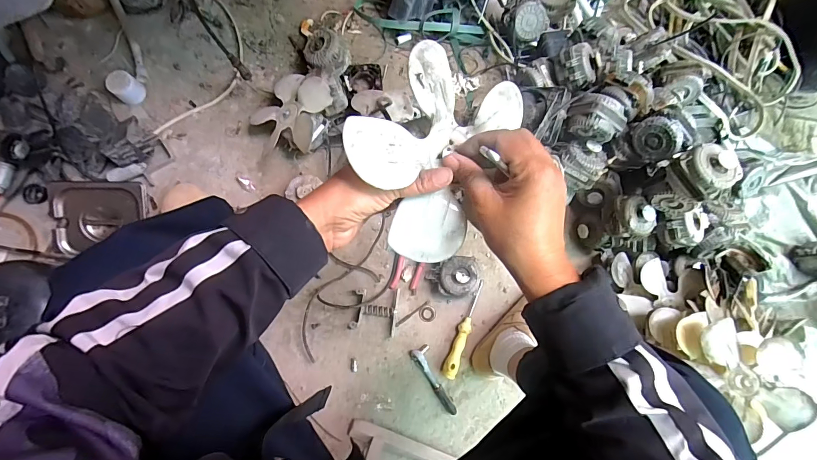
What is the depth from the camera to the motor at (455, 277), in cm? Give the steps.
Edge pixels: (424, 277), (480, 277)
Physical span across the line of sight ≈ 11.3 cm
Span in pixels = 480 - 424 = 56 px
Focal length ≈ 380 px
Depth = focal length · physical span / span in pixels = 380 · 11.3 / 56 = 76.7 cm
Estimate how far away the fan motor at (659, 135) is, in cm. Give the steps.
Edge pixels: (632, 149), (695, 121)
Physical span across the line of sight ≈ 12.0 cm
Span in pixels = √((695 - 632)² + (149 - 121)²) = 69 px
Depth = focal length · physical span / span in pixels = 380 · 12.0 / 69 = 66.1 cm
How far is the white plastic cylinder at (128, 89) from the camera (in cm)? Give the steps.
Edge pixels: (108, 74), (143, 100)
Physical span across the line of sight ≈ 9.0 cm
Span in pixels = √((143 - 108)² + (100 - 74)²) = 44 px
Depth = focal length · physical span / span in pixels = 380 · 9.0 / 44 = 77.7 cm
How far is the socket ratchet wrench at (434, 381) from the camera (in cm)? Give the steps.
Edge pixels: (421, 346), (452, 415)
Physical span across the line of sight ≈ 15.3 cm
Span in pixels = √((452 - 421)² + (415 - 346)²) = 76 px
Depth = focal length · physical span / span in pixels = 380 · 15.3 / 76 = 76.5 cm
